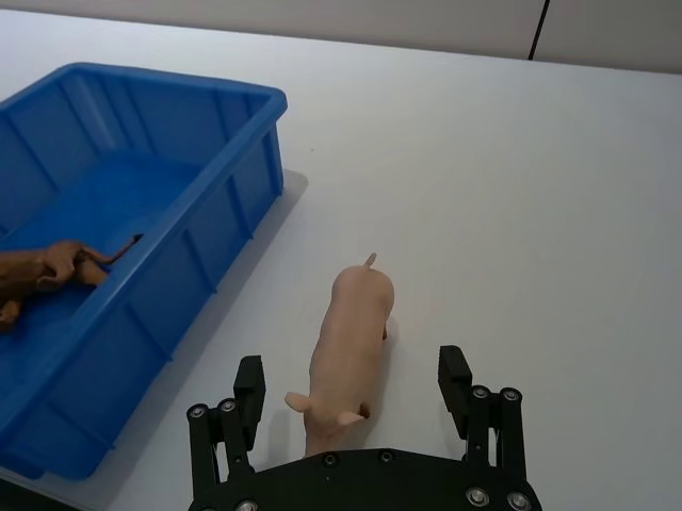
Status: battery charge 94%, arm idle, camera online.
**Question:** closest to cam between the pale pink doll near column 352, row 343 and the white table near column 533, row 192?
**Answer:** the pale pink doll

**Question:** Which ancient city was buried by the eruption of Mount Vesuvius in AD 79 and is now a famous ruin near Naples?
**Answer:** Pompeii was buried by the eruption of Mount Vesuvius in AD 79.

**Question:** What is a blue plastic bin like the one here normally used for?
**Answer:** Storing or carrying things

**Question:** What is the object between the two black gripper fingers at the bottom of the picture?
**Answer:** It is a pale pink toy pig.

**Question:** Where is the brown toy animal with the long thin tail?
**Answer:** The brown toy animal is in the blue bin.

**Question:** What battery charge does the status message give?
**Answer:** 94%

